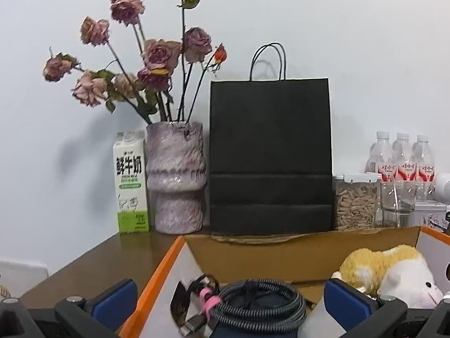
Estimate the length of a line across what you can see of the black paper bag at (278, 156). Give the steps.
Physical span ≈ 25.9 cm
Edge pixels: (208, 159), (331, 155)
Span in the image = √((331 − 208)² + (159 − 155)²) = 123 px
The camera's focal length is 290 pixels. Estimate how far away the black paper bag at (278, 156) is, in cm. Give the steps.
Distance from the camera = focal length × physical span ÷ span in the image = 290 × 25.9 ÷ 123 = 61.1 cm
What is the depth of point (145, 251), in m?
0.535
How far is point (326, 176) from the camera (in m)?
0.590
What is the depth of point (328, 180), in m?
0.591
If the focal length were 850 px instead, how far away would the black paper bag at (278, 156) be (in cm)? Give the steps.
Distance from the camera = focal length × physical span ÷ span in the image = 850 × 25.9 ÷ 123 = 179.0 cm
